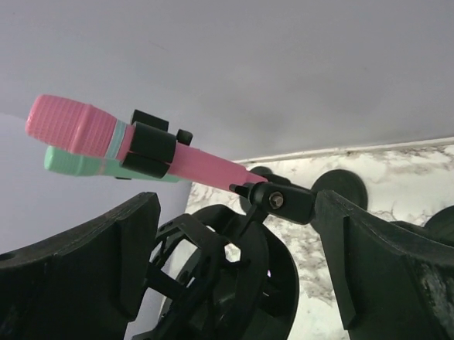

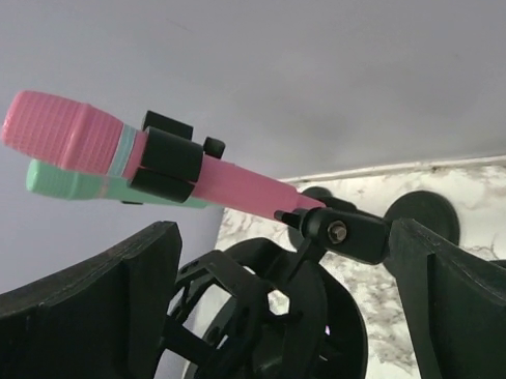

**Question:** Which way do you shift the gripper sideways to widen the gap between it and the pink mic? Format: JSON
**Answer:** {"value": "right"}

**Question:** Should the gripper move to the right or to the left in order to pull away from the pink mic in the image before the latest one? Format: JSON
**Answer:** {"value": "right"}

